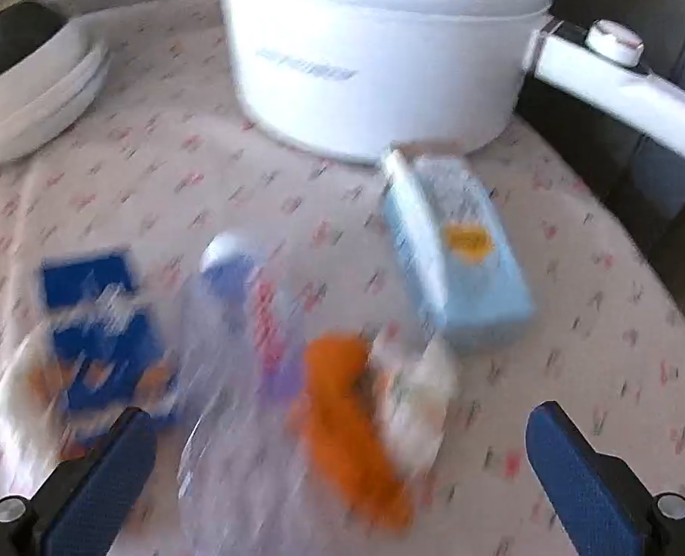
Under 48 cm from the camera, the spot at pixel (137, 239)? (Y/N)
Y.

what is distance of the spot at pixel (224, 211) to the camera
Looking through the camera, the spot at pixel (224, 211) is about 27.4 cm away.

Tell me the depth offset from the spot at pixel (632, 503) to the spot at pixel (589, 372).
The spot at pixel (589, 372) sits deeper in the scene than the spot at pixel (632, 503), by 15.2 cm.

Depth to the spot at pixel (666, 222), please.
The distance between the camera and the spot at pixel (666, 222) comes out to 35.0 cm.

Which is farther from the spot the photo was taken from, the spot at pixel (613, 103) or the spot at pixel (91, 179)?
From the camera's viewpoint, the farther of the spot at pixel (613, 103) and the spot at pixel (91, 179) is the spot at pixel (91, 179).

Next, the distance between the spot at pixel (632, 503) and the spot at pixel (613, 103).
The direct distance between the spot at pixel (632, 503) and the spot at pixel (613, 103) works out to 24.5 cm.

